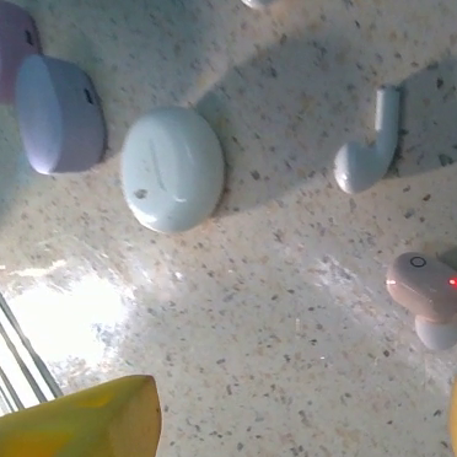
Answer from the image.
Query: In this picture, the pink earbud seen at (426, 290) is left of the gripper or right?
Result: Right.
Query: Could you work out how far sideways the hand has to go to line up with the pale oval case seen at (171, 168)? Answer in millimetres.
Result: Left 47 millimetres.
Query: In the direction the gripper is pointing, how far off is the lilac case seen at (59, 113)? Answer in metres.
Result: Approx. 0.146 metres.
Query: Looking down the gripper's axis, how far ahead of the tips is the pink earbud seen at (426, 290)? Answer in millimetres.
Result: Approx. 35 millimetres.
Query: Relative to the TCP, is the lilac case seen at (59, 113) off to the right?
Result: No.
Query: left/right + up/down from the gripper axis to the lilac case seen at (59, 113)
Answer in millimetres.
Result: Left 109 millimetres and up 20 millimetres.
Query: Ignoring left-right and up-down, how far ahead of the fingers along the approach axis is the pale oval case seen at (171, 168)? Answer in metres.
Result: Approx. 0.096 metres.
